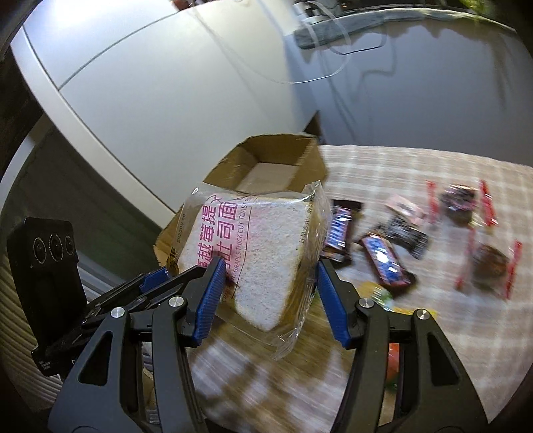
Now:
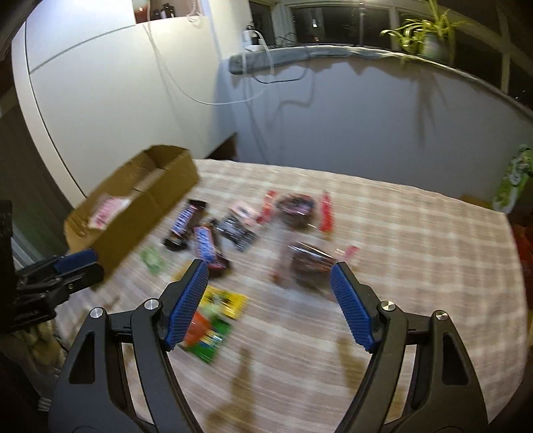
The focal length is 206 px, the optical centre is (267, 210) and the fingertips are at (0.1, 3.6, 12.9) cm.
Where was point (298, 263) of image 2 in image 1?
[484, 267]
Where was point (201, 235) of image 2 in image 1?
[376, 248]
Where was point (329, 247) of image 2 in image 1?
[493, 243]
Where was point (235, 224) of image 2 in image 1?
[404, 227]
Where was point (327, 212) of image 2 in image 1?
[488, 204]
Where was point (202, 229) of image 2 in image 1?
[373, 239]
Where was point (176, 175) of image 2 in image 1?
[308, 170]
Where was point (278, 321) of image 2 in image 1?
[464, 329]
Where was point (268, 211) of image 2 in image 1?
[435, 206]
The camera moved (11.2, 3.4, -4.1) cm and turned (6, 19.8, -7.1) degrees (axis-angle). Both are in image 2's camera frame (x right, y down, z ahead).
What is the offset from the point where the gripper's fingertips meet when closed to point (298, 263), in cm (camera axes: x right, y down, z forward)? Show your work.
In image 1: (484, 267)
Lens distortion: too large to triangulate
Estimated depth ~ 18.8 cm
Right of the camera ~ 3.0 cm
Down from the camera ~ 5.0 cm
Offset = (right, down, depth) - fingertips = (3.0, 5.0, 18.8) - (0.1, 3.6, 12.9) = (2.9, 1.4, 5.9) cm
If I closed now, would that point be between the fingertips? no
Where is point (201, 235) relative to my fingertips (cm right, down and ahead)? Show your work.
In image 1: (376, 248)
Lens distortion: too large to triangulate
Estimated depth ~ 23.8 cm
Right of the camera ~ -8.0 cm
Down from the camera ~ 3.1 cm
Offset = (right, down, depth) - fingertips = (-8.0, 3.1, 23.8) - (0.1, 3.6, 12.9) = (-8.1, -0.5, 10.9) cm
If I closed now, would that point be between the fingertips? no
